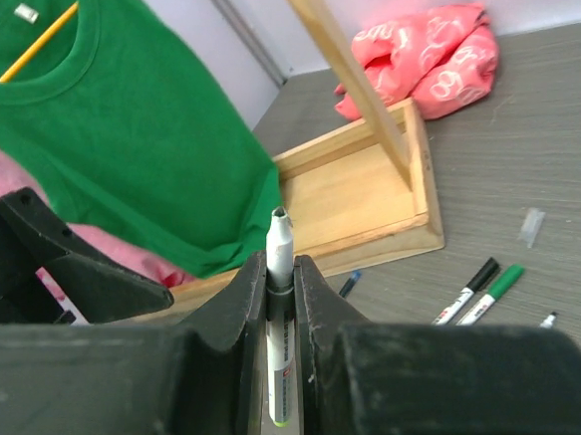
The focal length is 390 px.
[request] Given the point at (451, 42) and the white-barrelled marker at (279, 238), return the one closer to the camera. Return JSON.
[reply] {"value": "white-barrelled marker at (279, 238)"}
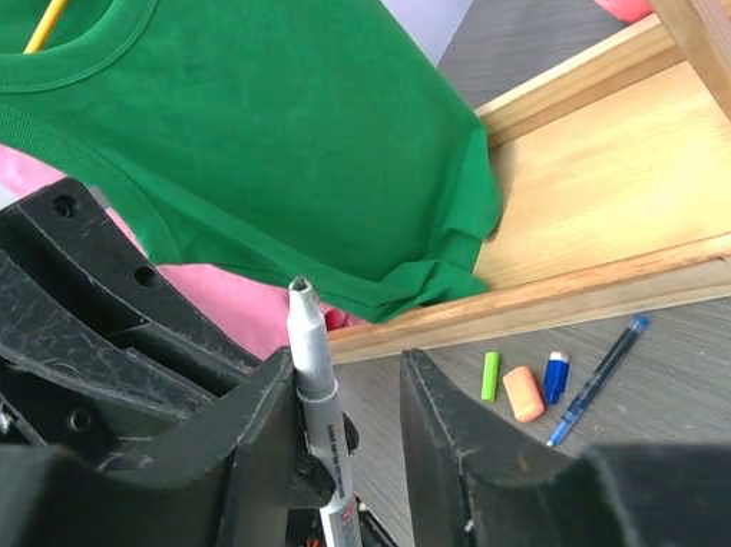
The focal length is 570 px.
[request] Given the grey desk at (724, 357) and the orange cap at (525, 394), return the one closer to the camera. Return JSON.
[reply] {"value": "grey desk"}
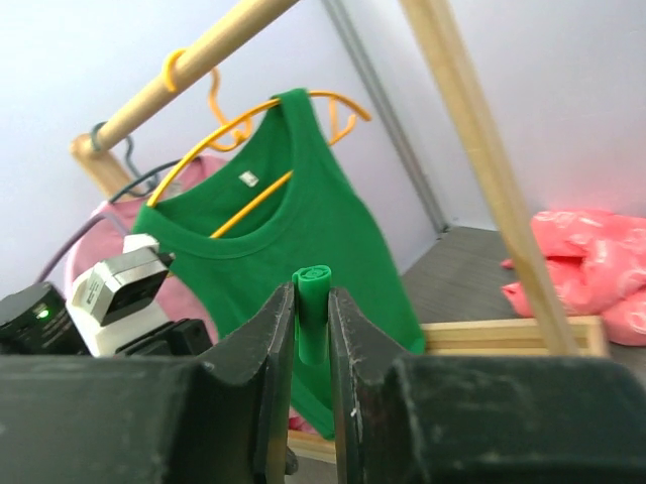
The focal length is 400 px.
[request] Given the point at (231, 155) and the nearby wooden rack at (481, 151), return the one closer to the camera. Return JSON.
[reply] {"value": "nearby wooden rack at (481, 151)"}
